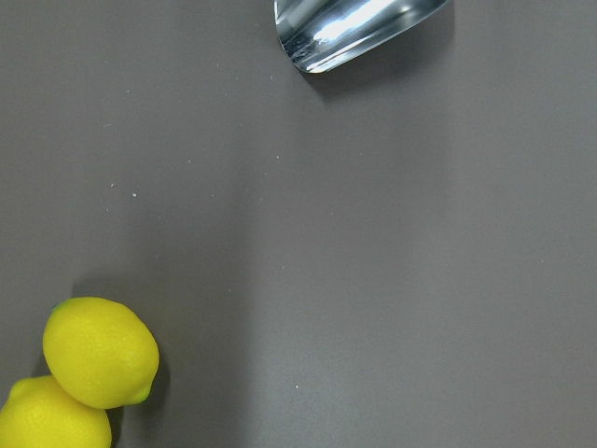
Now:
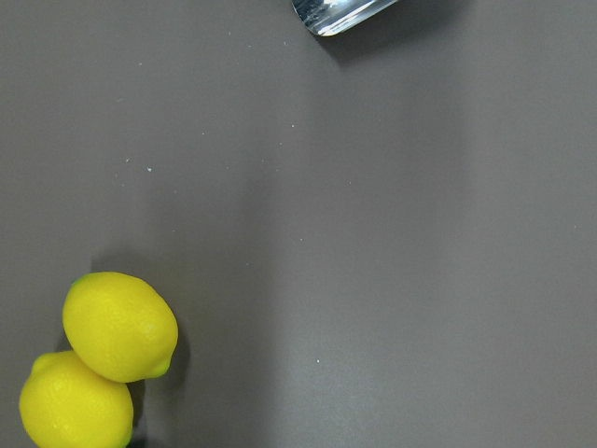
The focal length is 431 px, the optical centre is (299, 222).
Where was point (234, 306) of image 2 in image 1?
[215, 332]
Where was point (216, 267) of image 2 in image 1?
[199, 293]
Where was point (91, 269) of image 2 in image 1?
[73, 293]
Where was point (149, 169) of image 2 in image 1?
[134, 194]
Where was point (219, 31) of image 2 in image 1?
[208, 62]
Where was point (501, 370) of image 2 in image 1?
[472, 397]
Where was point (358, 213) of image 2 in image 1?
[339, 243]
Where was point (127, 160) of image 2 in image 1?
[112, 184]
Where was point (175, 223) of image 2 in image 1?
[159, 248]
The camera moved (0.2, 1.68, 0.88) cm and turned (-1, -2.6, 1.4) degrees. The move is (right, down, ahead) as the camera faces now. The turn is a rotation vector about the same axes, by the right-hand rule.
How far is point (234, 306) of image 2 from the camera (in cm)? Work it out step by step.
In image 1: (215, 332)
Lens distortion: small
Without the rotation = (215, 332) rotated by (1, 2.6, -1.4) degrees = (238, 325)
Shift in y = 325 - 306 = 19 px
Pixels from centre = 325 - 222 = 103 px
Depth = (focal length * move down - pixels from centre * move ahead) / shift = (431 * 1.68 - 103 * 0.88) / 19 = (724.08 - 90.64) / 19 = 633.44 / 19 = 33.3 cm
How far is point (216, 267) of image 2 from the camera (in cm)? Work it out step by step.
In image 1: (199, 293)
Lens distortion: small
Without the rotation = (199, 293) rotated by (1, 2.6, -1.4) degrees = (221, 287)
Shift in y = 287 - 267 = 20 px
Pixels from centre = 287 - 222 = 65 px
Depth = (focal length * move down - pixels from centre * move ahead) / shift = (431 * 1.68 - 65 * 0.88) / 20 = (724.08 - 57.2) / 20 = 666.88 / 20 = 33.3 cm
